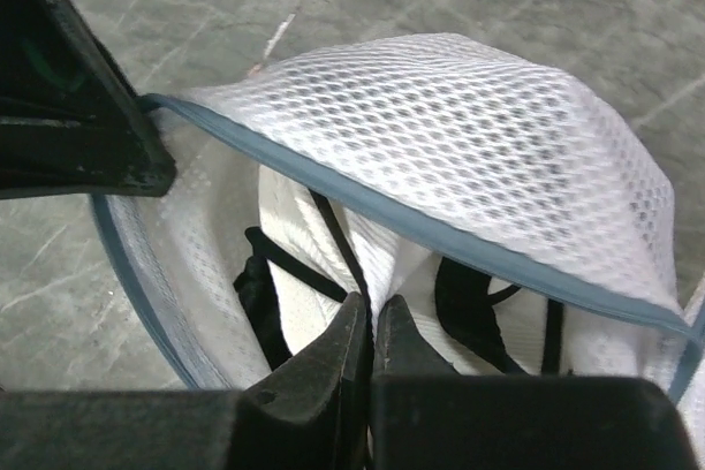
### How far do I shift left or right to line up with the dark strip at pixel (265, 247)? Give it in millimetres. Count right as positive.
-36

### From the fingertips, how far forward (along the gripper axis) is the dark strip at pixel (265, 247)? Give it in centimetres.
1.7

